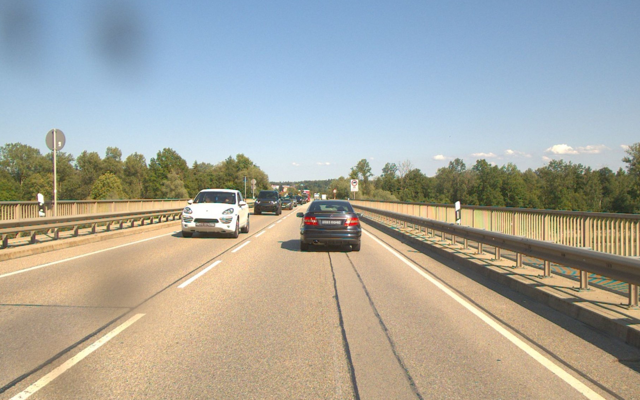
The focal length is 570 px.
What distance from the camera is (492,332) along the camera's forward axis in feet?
21.1

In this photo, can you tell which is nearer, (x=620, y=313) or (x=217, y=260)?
(x=620, y=313)

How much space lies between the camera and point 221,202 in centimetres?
2081

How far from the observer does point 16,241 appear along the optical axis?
49.7ft

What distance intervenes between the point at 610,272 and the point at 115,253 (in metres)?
11.3

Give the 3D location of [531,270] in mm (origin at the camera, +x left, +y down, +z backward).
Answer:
(-3800, 1211, -10238)

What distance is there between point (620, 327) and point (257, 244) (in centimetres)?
1226

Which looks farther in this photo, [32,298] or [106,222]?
[106,222]

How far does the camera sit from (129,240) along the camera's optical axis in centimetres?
1792

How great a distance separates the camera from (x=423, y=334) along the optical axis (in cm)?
631

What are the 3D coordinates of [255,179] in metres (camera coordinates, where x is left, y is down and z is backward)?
(7.54, -2.29, -66.72)

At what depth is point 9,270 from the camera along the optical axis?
1080cm

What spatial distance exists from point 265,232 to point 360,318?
52.1 ft

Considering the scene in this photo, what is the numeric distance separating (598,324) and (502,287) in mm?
2717

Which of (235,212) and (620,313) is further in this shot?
(235,212)

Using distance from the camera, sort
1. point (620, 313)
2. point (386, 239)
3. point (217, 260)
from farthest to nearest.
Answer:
point (386, 239), point (217, 260), point (620, 313)

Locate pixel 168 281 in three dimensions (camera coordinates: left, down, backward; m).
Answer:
(2.59, 1.34, -9.84)

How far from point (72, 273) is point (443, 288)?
6728 millimetres

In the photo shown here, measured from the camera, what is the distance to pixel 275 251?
1521 centimetres

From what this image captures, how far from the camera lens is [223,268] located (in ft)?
38.3

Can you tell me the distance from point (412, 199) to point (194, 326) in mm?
24544

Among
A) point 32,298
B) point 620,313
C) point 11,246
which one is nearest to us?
point 620,313

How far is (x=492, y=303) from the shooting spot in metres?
8.16
